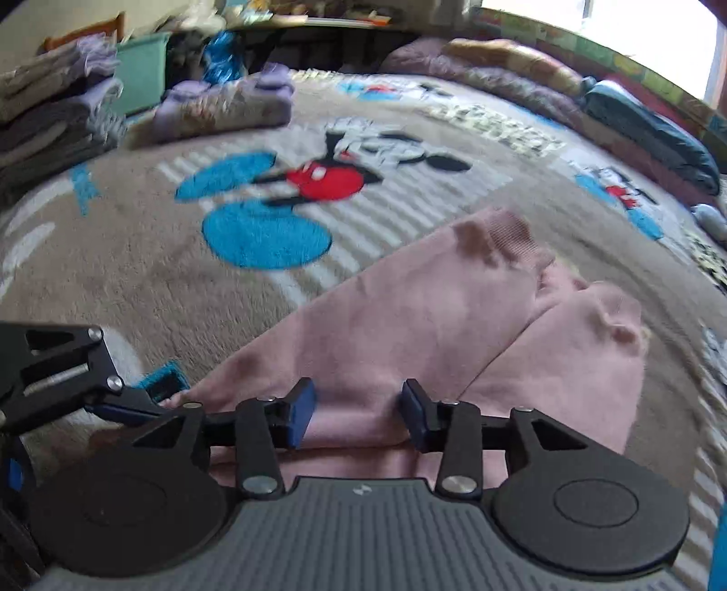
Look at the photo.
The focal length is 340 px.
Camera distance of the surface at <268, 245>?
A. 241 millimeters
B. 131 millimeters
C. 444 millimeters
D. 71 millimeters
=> A. 241 millimeters
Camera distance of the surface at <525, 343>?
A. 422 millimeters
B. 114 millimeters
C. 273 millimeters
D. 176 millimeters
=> D. 176 millimeters
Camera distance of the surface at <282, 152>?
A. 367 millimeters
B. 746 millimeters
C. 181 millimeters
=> A. 367 millimeters
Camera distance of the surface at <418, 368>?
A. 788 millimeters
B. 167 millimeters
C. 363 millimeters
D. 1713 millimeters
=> B. 167 millimeters
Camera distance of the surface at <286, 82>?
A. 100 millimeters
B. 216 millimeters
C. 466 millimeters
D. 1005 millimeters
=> C. 466 millimeters
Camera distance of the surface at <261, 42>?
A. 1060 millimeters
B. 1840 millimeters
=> A. 1060 millimeters
